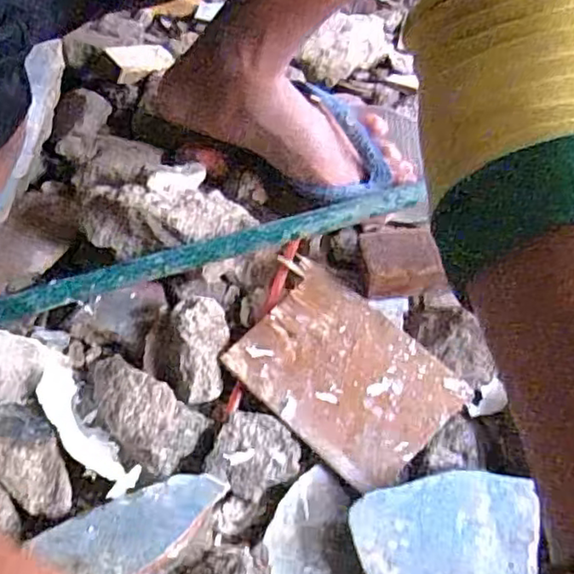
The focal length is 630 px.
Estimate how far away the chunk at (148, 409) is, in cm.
46.8
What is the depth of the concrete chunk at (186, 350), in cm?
48.4
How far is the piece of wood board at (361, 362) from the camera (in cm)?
47.7
